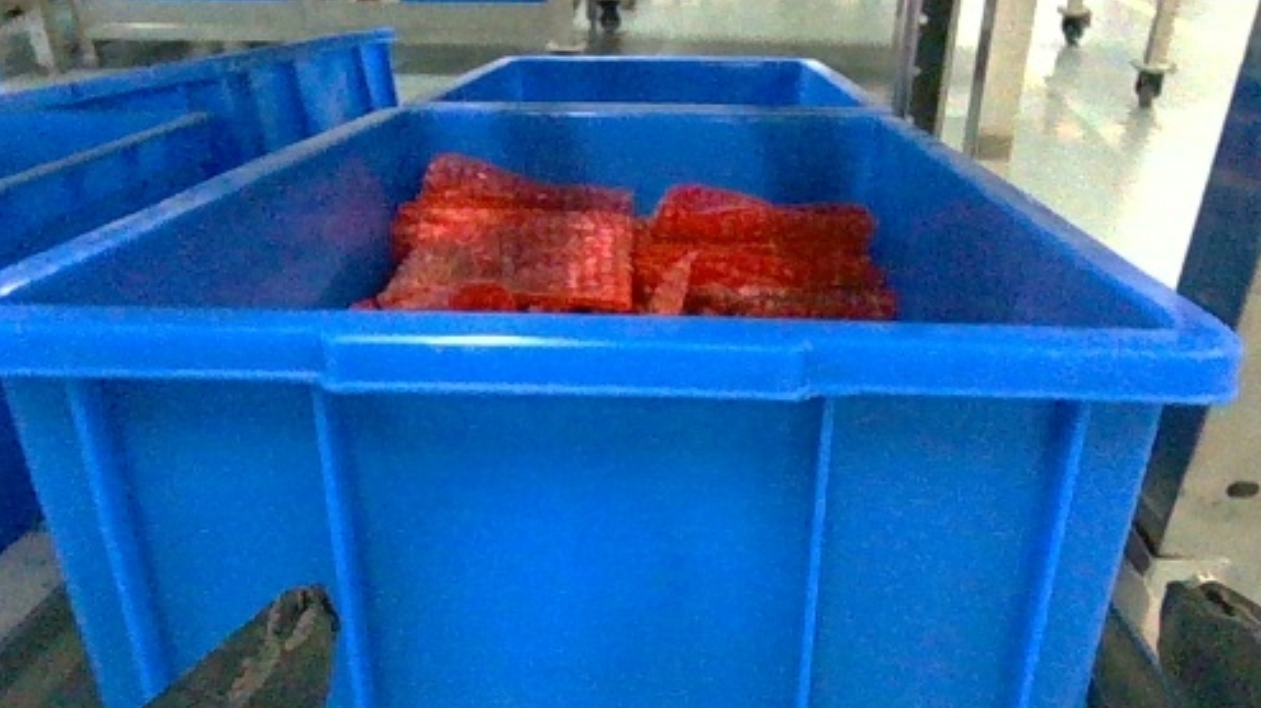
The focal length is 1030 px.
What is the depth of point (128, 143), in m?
0.602
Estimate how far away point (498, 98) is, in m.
1.016
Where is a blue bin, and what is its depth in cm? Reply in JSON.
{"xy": [612, 543], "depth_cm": 29.8}
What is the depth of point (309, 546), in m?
0.302
